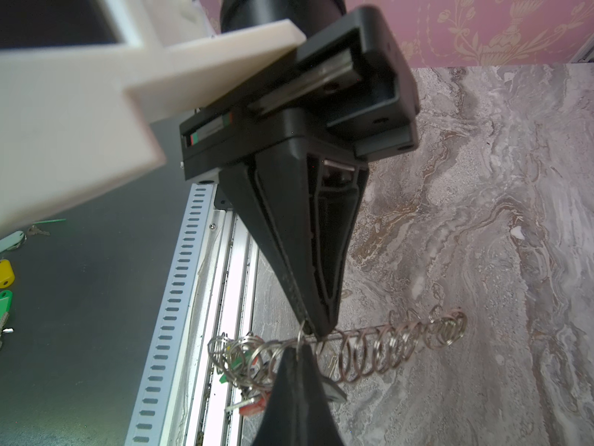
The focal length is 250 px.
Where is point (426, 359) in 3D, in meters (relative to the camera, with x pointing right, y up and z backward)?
(0.158, -0.156, -0.311)

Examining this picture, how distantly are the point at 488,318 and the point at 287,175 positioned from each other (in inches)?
14.51

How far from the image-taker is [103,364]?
322mm

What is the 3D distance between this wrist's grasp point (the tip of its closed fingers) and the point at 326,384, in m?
0.016

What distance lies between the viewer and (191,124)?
11.9cm

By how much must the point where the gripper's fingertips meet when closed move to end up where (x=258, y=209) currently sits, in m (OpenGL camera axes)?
(-0.014, 0.054, -0.009)

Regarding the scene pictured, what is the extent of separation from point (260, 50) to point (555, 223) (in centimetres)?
50.6

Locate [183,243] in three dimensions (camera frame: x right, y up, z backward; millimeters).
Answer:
(-177, -29, -391)

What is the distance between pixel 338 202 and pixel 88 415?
38.7 centimetres

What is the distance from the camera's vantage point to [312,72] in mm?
82

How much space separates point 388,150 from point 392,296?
0.274 m

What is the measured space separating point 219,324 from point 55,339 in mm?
220

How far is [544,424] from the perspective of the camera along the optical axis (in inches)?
11.01

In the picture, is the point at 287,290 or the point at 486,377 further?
the point at 486,377

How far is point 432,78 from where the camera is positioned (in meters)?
0.533

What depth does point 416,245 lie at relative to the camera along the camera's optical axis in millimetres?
374

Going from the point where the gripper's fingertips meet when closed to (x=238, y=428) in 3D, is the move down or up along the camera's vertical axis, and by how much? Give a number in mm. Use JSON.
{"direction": "down", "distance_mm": 171}

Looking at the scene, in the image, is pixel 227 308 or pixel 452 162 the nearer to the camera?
pixel 227 308

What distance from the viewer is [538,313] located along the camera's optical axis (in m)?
0.327

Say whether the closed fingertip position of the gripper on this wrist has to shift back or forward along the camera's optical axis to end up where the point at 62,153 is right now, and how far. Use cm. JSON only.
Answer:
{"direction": "back", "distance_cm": 4.9}

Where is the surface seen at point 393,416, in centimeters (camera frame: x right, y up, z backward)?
(10.9, -20.3, -28.8)

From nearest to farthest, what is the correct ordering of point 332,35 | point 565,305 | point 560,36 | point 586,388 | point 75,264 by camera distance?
1. point 332,35
2. point 586,388
3. point 565,305
4. point 75,264
5. point 560,36

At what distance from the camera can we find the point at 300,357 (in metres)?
0.086

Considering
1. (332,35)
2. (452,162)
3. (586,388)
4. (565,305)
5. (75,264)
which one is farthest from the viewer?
(452,162)

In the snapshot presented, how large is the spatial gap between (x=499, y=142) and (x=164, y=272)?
603mm

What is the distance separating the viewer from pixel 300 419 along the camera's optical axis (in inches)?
2.53

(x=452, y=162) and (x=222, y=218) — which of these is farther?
(x=452, y=162)
